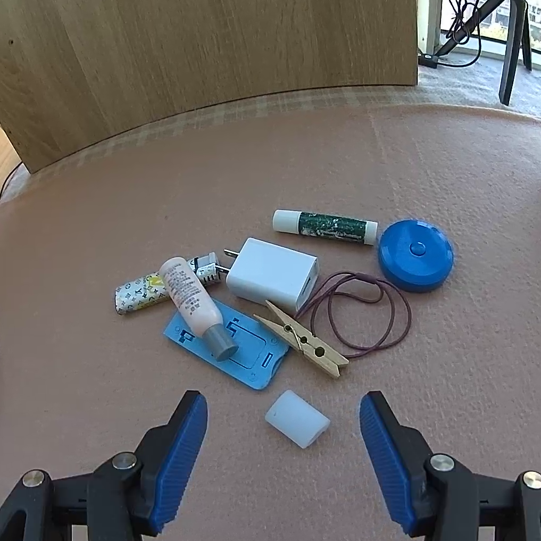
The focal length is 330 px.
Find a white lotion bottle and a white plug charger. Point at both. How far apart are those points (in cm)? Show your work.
White lotion bottle: pixel (193, 300), depth ≈ 18.8 cm
White plug charger: pixel (269, 272), depth ≈ 19.2 cm
Offset across the image ≈ 4.8 cm
Depth offset = 19.2 - 18.8 = 0.4 cm
Total distance = sqrt(offset across the image^2 + depth offset^2) = sqrt(4.8^2 + 0.4^2) = 4.8 cm
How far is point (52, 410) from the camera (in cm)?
20.5
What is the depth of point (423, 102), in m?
0.275
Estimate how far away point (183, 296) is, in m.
0.190
